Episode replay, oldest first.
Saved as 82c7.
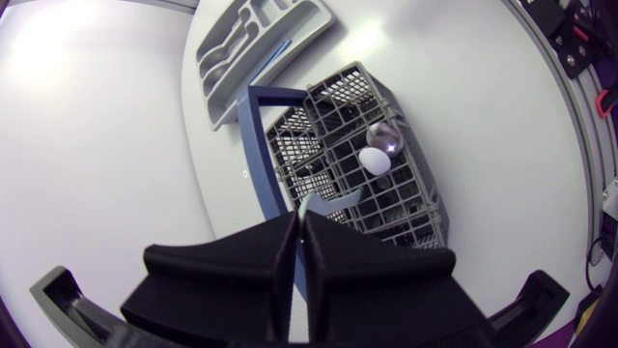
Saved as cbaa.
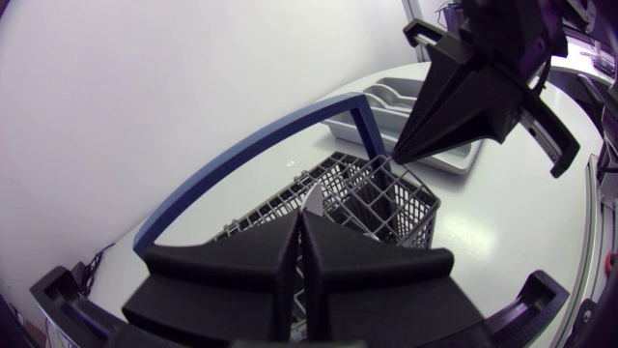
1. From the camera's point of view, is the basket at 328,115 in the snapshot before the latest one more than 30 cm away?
no
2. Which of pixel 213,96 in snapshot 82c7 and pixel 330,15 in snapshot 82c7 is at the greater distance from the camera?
pixel 213,96 in snapshot 82c7
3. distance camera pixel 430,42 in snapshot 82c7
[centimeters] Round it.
24
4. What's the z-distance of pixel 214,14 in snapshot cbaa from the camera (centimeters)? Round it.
56
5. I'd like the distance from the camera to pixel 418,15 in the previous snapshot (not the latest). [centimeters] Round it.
24
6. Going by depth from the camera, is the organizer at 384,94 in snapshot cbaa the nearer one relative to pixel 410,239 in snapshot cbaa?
no
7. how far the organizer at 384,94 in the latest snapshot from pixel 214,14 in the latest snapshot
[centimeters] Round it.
58
